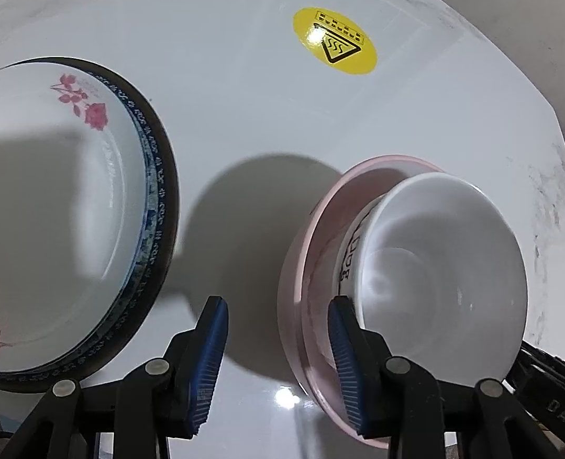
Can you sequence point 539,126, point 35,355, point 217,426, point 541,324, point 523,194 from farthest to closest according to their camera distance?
1. point 539,126
2. point 523,194
3. point 541,324
4. point 217,426
5. point 35,355

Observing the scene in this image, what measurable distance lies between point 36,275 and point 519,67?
5.814 feet

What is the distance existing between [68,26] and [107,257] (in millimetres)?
205

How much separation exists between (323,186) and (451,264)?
0.109 metres

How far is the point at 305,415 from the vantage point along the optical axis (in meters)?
0.191

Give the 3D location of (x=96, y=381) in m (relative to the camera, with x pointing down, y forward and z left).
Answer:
(0.088, 0.149, 0.107)

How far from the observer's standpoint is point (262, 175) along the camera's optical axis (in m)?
0.219

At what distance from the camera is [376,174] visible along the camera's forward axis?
14.5cm

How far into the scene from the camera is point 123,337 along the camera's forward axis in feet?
0.451

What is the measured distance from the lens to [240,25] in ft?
0.807

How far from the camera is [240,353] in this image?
0.610ft

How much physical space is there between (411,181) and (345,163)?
0.120 metres

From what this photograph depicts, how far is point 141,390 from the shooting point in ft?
0.217

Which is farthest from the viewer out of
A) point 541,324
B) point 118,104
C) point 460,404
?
point 541,324

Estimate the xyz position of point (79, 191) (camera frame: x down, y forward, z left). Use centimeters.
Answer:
(-2.1, 15.7, 11.6)

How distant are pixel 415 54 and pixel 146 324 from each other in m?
0.408

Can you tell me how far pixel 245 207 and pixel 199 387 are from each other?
145 mm

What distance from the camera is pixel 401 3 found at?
0.375 meters

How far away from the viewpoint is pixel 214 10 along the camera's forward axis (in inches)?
9.46

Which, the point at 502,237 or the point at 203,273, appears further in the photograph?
the point at 203,273

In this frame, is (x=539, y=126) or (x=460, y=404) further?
(x=539, y=126)

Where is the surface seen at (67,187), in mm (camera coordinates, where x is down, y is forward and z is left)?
(-24, 155, 123)

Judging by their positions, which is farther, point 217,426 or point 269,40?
point 269,40
